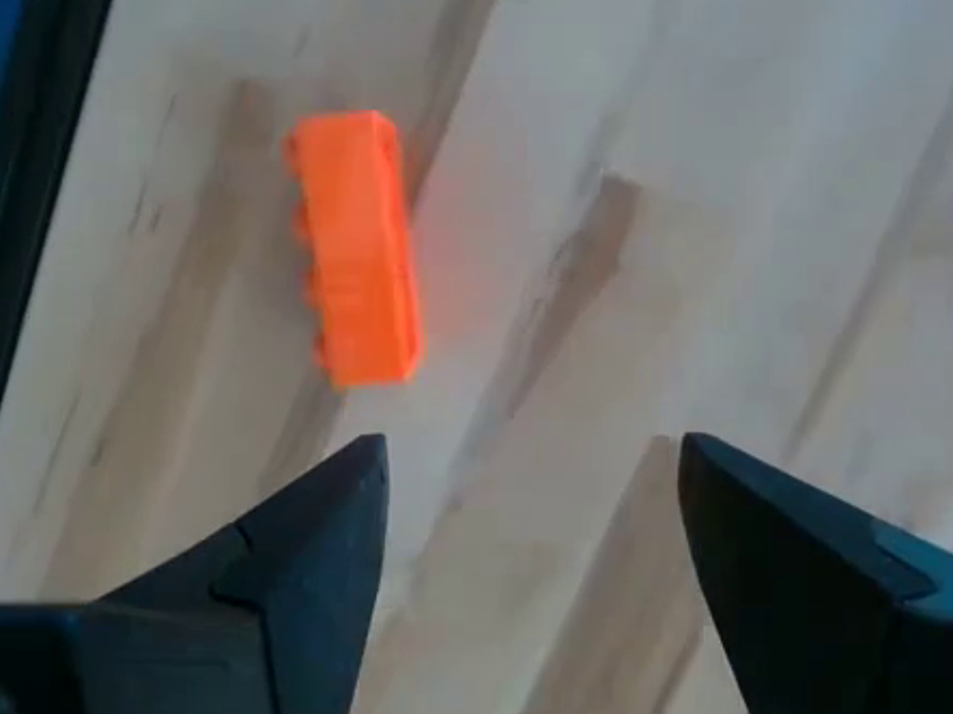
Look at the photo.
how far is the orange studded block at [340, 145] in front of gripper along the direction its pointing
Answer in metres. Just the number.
0.070

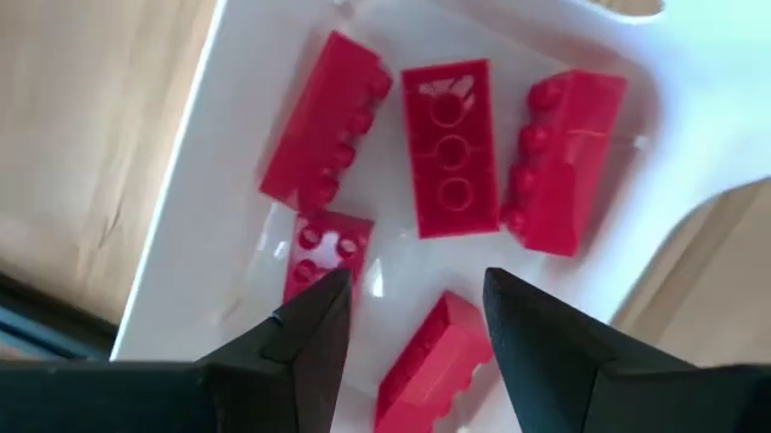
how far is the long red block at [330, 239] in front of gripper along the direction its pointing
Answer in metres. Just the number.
0.052

